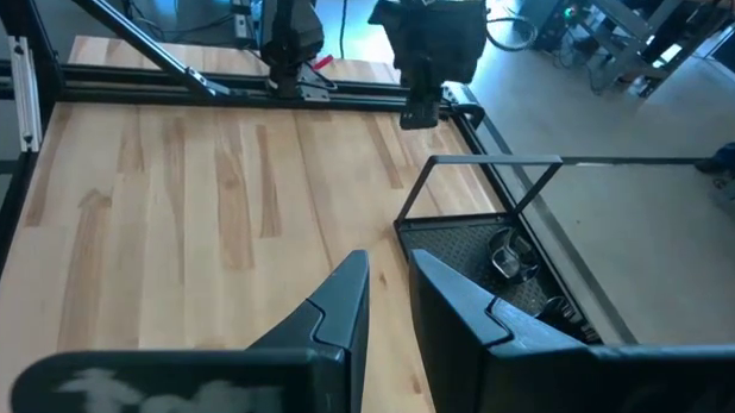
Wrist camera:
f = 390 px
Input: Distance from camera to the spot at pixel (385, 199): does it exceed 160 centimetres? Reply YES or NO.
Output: NO
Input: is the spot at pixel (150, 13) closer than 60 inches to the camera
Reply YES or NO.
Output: NO
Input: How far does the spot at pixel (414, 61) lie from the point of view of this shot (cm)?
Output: 53.9 centimetres
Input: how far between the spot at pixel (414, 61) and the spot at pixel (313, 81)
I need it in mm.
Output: 269 millimetres
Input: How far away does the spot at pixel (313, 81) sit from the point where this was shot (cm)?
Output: 74.4 centimetres
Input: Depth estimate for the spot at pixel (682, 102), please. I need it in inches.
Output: 136.9 inches
